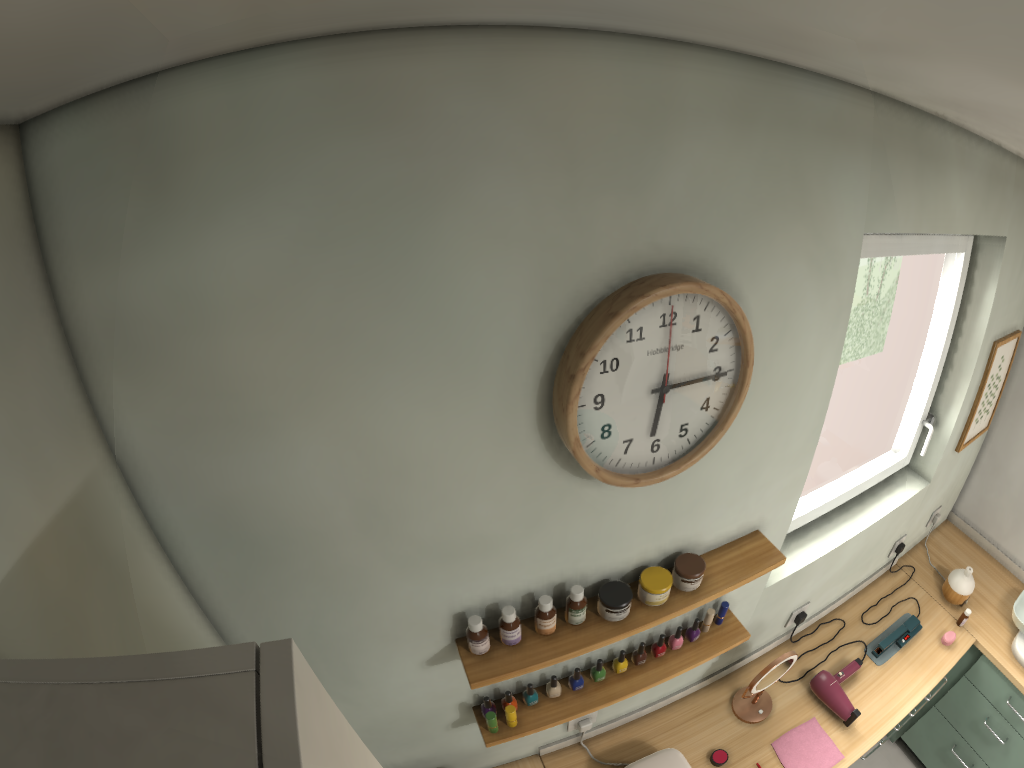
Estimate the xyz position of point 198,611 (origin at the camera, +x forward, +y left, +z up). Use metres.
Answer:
(0.589, 0.456, -0.331)

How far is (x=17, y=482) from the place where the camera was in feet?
0.92

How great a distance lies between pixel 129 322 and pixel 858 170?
102.8cm

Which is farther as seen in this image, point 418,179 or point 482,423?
point 482,423

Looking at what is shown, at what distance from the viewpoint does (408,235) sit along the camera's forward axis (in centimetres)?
48.9

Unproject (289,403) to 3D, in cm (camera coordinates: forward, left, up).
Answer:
(52.3, 24.5, -2.1)

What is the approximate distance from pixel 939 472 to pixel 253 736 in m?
2.07

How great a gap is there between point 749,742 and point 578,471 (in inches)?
45.90

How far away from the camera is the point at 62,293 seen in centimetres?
37.7

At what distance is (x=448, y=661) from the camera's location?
820mm

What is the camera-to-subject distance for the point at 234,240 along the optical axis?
430mm

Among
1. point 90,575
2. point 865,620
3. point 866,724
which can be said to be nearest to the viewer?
point 90,575

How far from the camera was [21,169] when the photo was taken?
30.2 cm

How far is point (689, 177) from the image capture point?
55.9 centimetres

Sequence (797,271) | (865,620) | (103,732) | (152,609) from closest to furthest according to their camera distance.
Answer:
(103,732), (152,609), (797,271), (865,620)

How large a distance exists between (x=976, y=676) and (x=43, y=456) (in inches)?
102.57

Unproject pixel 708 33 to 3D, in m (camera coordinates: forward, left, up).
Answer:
(0.419, -0.207, 0.370)

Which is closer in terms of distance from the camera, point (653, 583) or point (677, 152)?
point (677, 152)

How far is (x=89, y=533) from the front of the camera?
1.239 feet

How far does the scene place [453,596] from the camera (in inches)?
29.18

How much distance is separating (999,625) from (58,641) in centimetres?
256.7

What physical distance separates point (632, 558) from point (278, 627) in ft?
1.98

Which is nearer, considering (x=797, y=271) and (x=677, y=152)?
(x=677, y=152)
